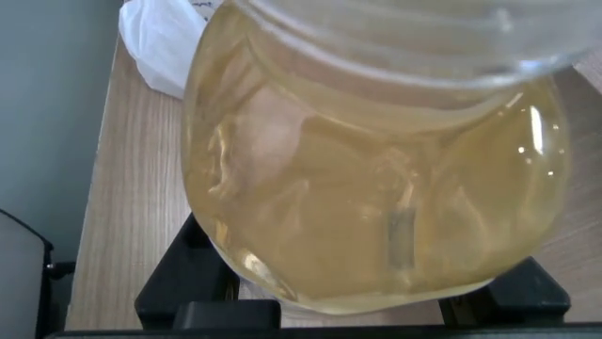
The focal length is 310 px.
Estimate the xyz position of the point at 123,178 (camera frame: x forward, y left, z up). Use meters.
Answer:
(0.266, 0.153, -0.009)

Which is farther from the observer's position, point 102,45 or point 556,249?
point 102,45

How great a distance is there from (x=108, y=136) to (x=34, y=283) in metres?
0.61

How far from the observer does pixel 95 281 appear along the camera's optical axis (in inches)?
8.44

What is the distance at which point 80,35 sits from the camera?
126.0cm

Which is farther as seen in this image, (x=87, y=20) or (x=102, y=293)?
(x=87, y=20)

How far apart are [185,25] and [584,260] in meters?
0.49

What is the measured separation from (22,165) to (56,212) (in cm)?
18.2

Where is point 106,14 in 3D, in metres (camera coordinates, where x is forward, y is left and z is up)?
(1.407, 0.890, 0.706)

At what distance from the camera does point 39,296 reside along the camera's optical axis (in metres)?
0.65

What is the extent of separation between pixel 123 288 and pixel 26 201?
871mm

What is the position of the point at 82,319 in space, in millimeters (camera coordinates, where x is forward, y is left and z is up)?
(199, 142, -99)

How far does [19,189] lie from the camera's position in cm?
84.1

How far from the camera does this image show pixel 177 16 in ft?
0.96

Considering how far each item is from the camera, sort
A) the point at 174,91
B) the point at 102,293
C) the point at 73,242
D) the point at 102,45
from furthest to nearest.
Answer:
1. the point at 102,45
2. the point at 73,242
3. the point at 174,91
4. the point at 102,293

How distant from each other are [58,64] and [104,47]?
0.21m

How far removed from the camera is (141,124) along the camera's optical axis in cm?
30.5

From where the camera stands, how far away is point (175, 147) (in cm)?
30.8

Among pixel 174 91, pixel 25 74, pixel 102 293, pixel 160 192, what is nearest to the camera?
pixel 102 293

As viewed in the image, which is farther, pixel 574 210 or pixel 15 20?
pixel 15 20

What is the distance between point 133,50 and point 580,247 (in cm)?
53.6

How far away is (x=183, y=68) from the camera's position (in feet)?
1.03

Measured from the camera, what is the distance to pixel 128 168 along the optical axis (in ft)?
0.90
